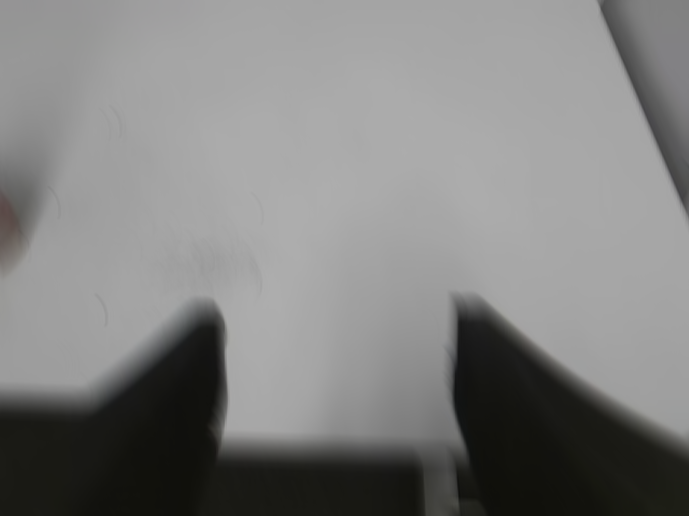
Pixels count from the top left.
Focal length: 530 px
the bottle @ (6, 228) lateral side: left
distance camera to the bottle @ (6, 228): 16 inches
